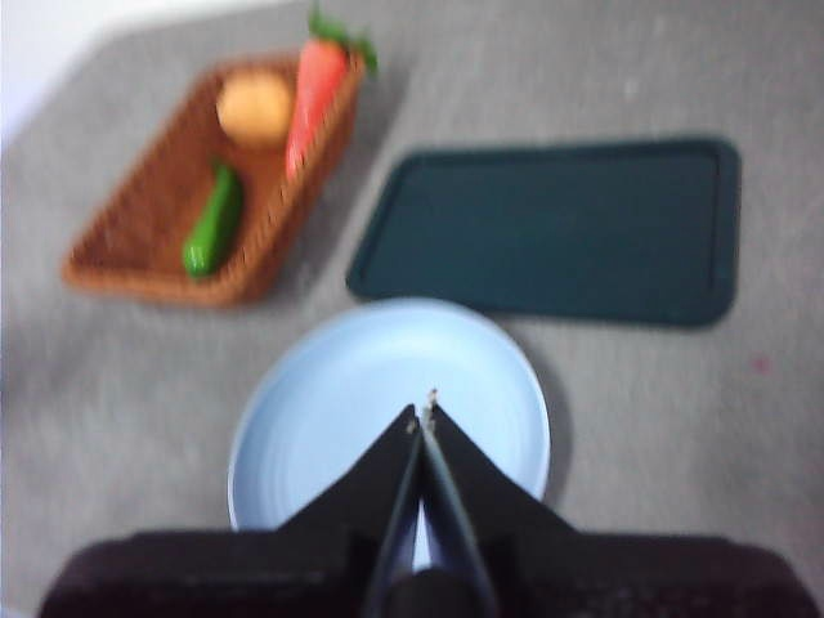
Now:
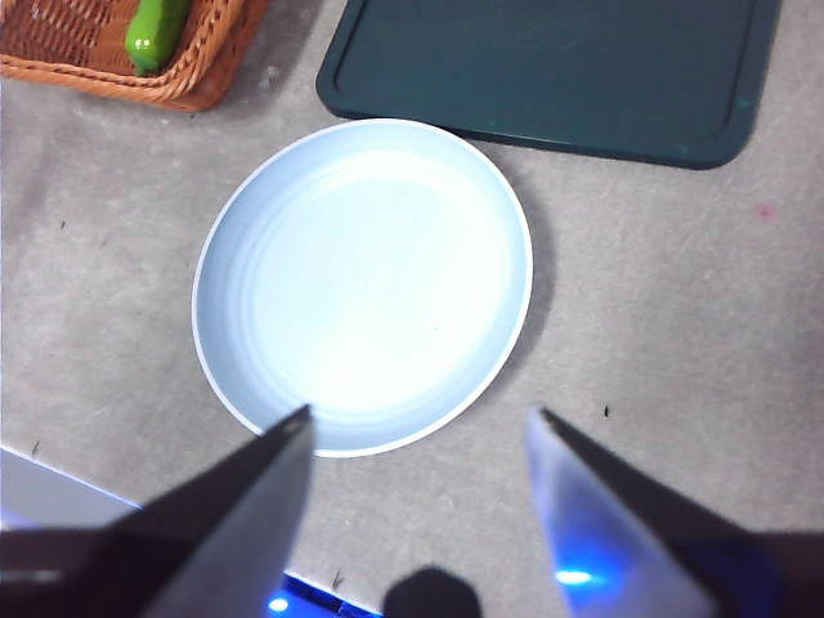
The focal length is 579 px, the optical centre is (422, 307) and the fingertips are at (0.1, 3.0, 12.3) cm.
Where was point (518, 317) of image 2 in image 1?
[539, 471]
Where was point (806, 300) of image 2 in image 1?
[815, 442]
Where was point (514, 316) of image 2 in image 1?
[535, 470]
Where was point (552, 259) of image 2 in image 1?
[568, 416]
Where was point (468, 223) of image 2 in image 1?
[486, 389]
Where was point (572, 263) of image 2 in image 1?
[586, 419]
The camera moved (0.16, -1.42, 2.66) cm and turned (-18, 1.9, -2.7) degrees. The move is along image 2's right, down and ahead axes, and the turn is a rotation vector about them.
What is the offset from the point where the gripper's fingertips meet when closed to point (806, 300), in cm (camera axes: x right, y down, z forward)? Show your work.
In image 1: (815, 442)
Lens distortion: small
With the camera's turn undone = (815, 442) rotated by (18, -1.9, 2.7) degrees = (775, 274)
Parallax in x = 775 − 806 = -31 px
Pixels from centre = 775 − 422 = 353 px
Depth = (focal length × move right − pixels from centre × move ahead) ÷ parallax = (579 × 0.16 − 353 × 2.66) ÷ (-31) = (92.64 − 938.98) ÷ (-31) = -846.34 ÷ (-31) = 27.3 cm
Right of the camera = (x − centre x) × depth ÷ focal length = (806 − 422) × 27.3 ÷ 579 = 18.1 cm
Down from the camera = (y − centre y) × depth ÷ focal length = (300 − 307) × 27.3 ÷ 579 = -0.3 cm
From the fingertips = (right, down, depth) − fingertips = (18.1, -0.3, 27.3) − (0.1, 3.0, 12.3) = (18.0, -3.3, 15.0) cm
Between the fingers? no
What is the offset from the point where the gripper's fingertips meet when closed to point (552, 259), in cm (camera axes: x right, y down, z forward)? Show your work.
In image 1: (568, 416)
Lens distortion: small
With the camera's turn undone = (568, 416) rotated by (18, -1.9, 2.7) degrees = (545, 239)
Parallax in y = 239 − 259 = -20 px
Pixels from centre = 239 − 307 = -68 px
Depth = (focal length × move down − pixels from centre × move ahead) ÷ parallax = (579 × (-1.42) − (-68) × 2.66) ÷ (-20) = (-822.18 − (-180.88)) ÷ (-20) = -641.3 ÷ (-20) = 32.1 cm
Right of the camera = (x − centre x) × depth ÷ focal length = (552 − 422) × 32.1 ÷ 579 = 7.2 cm
Down from the camera = (y − centre y) × depth ÷ focal length = (259 − 307) × 32.1 ÷ 579 = -2.7 cm
From the fingertips = (right, down, depth) − fingertips = (7.2, -2.7, 32.1) − (0.1, 3.0, 12.3) = (7.1, -5.7, 19.8) cm
Between the fingers? no
